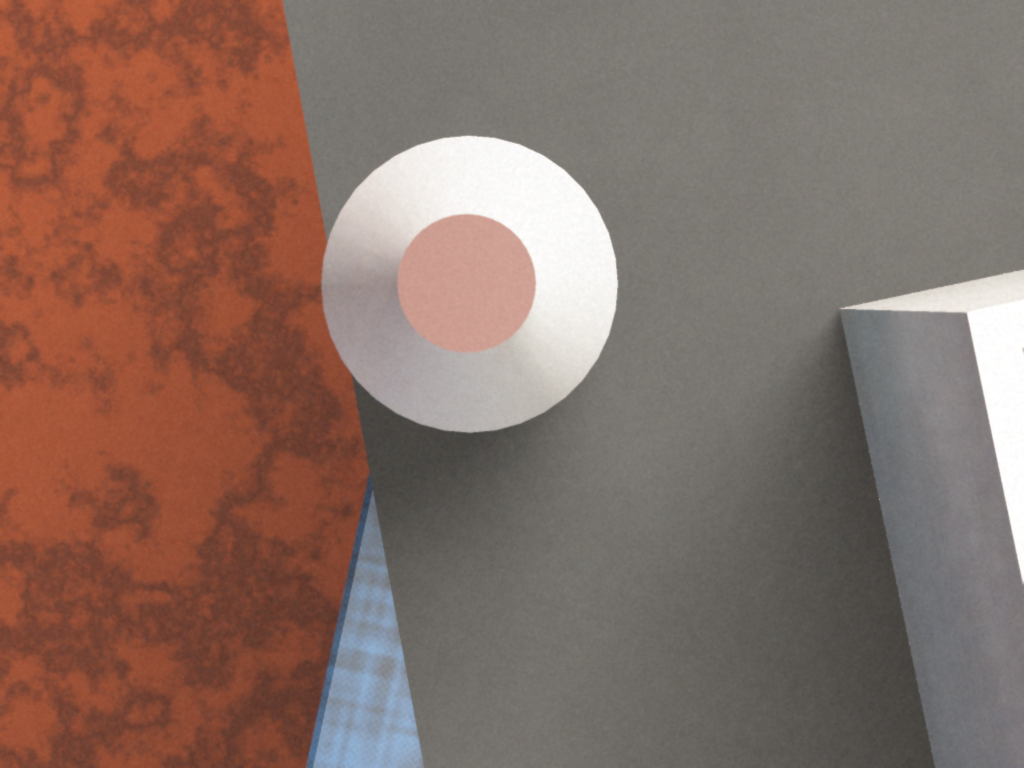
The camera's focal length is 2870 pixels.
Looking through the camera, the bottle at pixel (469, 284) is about 618 millimetres away.
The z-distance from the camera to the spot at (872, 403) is 777 millimetres.
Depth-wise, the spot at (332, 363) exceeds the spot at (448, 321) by 926 millimetres.
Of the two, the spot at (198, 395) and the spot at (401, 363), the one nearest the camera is the spot at (401, 363).
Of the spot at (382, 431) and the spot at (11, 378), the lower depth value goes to the spot at (382, 431).
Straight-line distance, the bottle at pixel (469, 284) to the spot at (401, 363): 45 millimetres.
